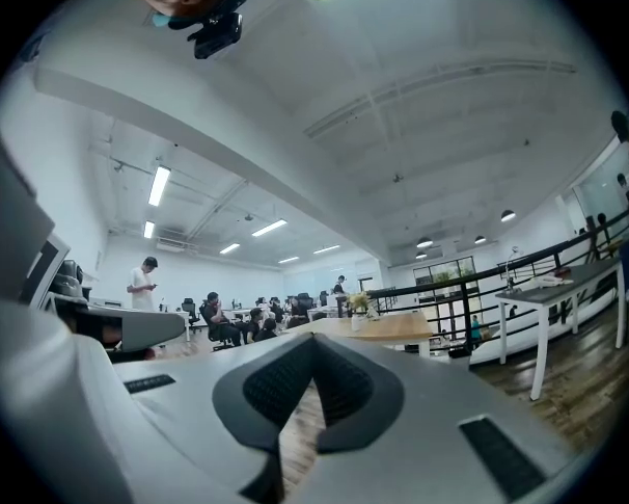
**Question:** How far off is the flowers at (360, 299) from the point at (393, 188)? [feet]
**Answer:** 12.6 feet

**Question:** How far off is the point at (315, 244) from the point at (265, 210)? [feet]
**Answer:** 12.1 feet

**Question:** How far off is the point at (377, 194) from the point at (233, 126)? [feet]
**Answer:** 13.1 feet

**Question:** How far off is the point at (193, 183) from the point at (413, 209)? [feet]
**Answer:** 20.9 feet

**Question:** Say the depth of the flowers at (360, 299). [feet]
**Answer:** 4.1 feet

